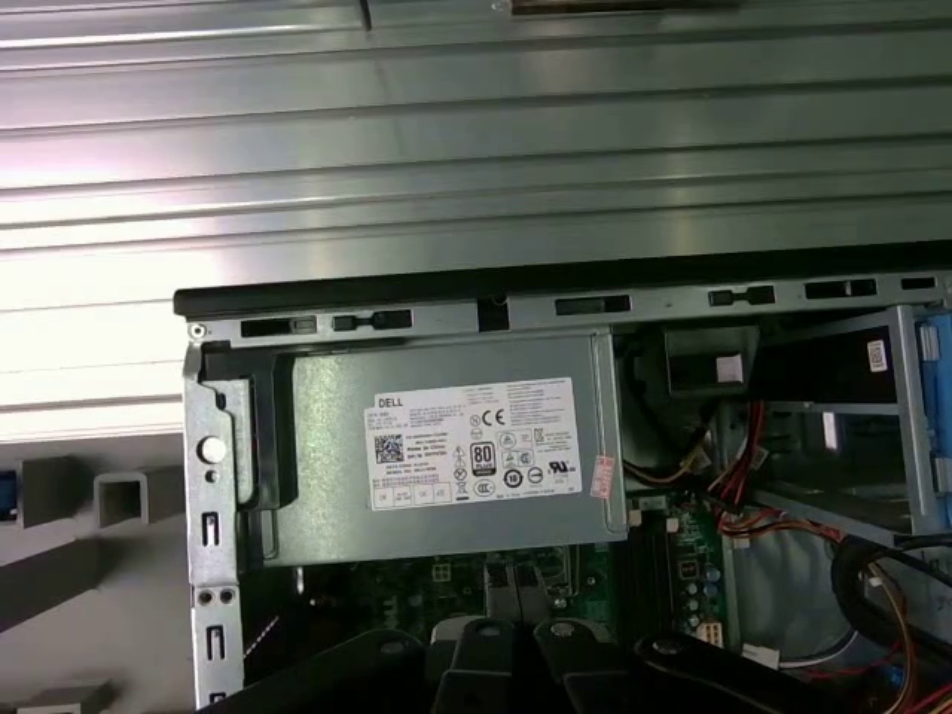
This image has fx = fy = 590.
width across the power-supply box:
7.6 centimeters
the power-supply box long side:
11.7 centimeters
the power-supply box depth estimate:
21.6 centimeters
